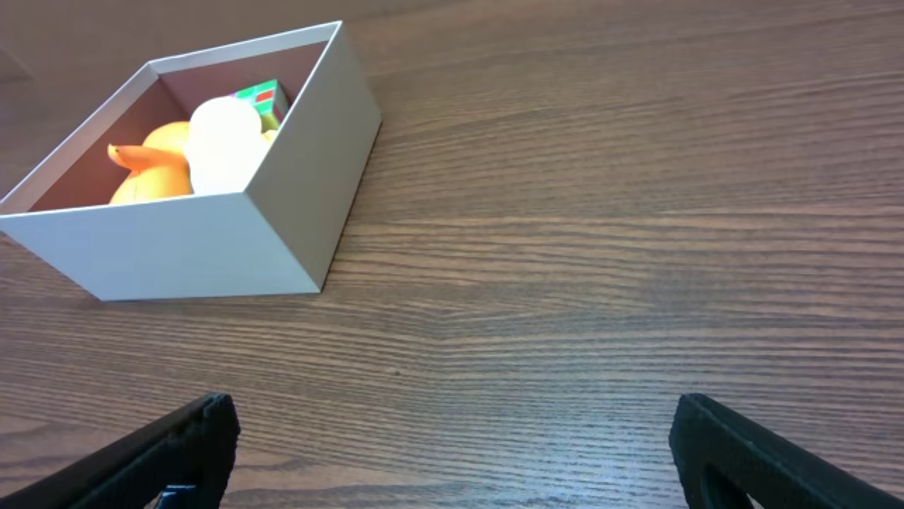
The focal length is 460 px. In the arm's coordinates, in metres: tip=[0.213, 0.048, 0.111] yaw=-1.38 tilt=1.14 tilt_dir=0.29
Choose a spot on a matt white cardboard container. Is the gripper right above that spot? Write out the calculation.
Matt white cardboard container: pixel (243, 242)
Where the gripper would land: below the picture
Offset right in the picture ≈ -0.136 m
Offset up in the picture ≈ 0.137 m
Picture right, in the arm's axes = (cos(yaw), sin(yaw)) = (cos(-1.38), sin(-1.38)) = (0.190, -0.982)
Picture up, in the arm's axes = (-sin(yaw), cos(yaw)) = (0.982, 0.190)
Move = offset right · picture right + offset up · picture up = -0.136 · (0.190, -0.982) + 0.137 · (0.982, 0.190) = (0.109, 0.160) m
New position = tip + move = (0.213, 0.048) + (0.109, 0.160) = (0.322, 0.208) m
Length of the move = √(0.109² + 0.160²) = 0.194 m
Lined up (within 0.02 m)? 0.194 ≥ 0.02, so no
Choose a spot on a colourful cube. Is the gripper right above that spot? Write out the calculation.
Colourful cube: pixel (264, 94)
Where the gripper would land: below the picture
Offset right in the picture ≈ -0.172 m
Offset up in the picture ≈ 0.309 m
Picture right, in the arm's axes = (cos(yaw), sin(yaw)) = (cos(-1.38), sin(-1.38)) = (0.190, -0.982)
Picture up, in the arm's axes = (-sin(yaw), cos(yaw)) = (0.982, 0.190)
Move = offset right · picture right + offset up · picture up = -0.172 · (0.190, -0.982) + 0.309 · (0.982, 0.190) = (0.271, 0.228) m
New position = tip + move = (0.213, 0.048) + (0.271, 0.228) = (0.484, 0.276) m
Length of the move = √(0.271² + 0.228²) = 0.354 m
Lined up (within 0.02 m)? 0.354 ≥ 0.02, so no
